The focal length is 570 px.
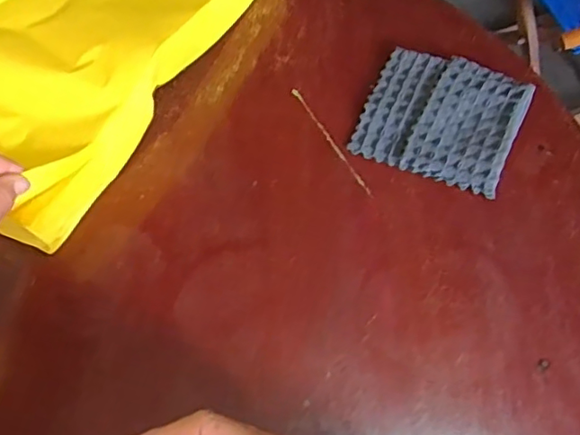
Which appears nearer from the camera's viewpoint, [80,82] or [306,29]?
[80,82]

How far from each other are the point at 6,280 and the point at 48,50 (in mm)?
181

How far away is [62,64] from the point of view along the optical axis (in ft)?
1.472

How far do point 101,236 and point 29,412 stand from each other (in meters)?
0.134

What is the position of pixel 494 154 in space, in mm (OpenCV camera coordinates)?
(167, -52, 456)

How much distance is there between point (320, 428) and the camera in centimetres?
37.8

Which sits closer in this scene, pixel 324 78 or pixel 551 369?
pixel 551 369

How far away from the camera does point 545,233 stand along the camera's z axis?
1.425ft

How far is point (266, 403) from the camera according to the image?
15.38 inches

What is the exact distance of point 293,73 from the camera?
0.523 metres

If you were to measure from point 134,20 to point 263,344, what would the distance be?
280mm

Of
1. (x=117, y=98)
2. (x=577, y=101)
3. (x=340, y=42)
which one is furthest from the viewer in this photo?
(x=577, y=101)

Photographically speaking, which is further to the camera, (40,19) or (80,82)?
(40,19)

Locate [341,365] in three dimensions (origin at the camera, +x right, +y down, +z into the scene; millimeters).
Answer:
(36, 104, 398)

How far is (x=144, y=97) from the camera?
1.494ft

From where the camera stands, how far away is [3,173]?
1.248ft

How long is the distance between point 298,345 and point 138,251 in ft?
0.478

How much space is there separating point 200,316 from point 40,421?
0.415 ft

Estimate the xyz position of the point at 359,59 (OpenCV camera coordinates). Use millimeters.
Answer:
(64, -146, 523)

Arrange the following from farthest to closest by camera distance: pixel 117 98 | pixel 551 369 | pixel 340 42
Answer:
pixel 340 42
pixel 117 98
pixel 551 369

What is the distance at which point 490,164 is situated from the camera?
1.481 feet

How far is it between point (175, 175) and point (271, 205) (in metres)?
0.085

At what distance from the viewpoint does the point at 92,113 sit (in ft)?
1.423
